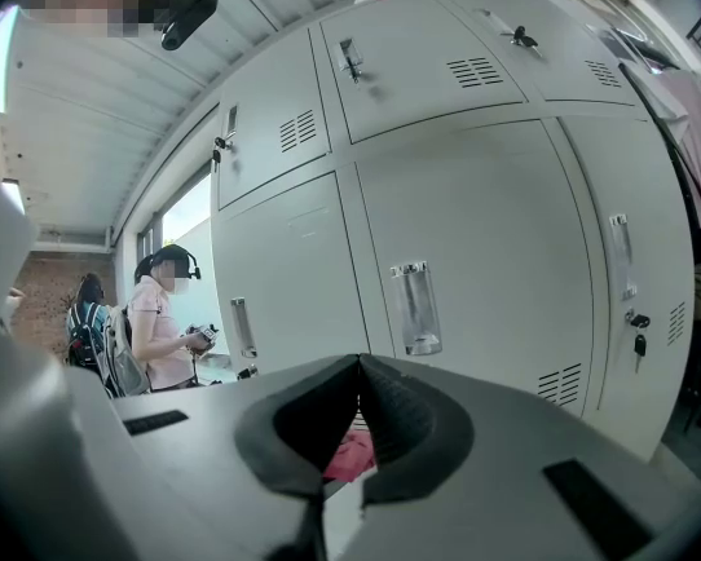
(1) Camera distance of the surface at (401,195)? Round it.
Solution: 21 cm
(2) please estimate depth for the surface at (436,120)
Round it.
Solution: 19 cm
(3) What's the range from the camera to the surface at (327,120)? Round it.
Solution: 24 cm
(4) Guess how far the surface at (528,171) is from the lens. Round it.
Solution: 16 cm
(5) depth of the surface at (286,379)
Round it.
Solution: 8 cm
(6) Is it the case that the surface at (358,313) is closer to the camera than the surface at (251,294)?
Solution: yep
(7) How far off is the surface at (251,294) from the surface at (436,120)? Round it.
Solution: 38 cm
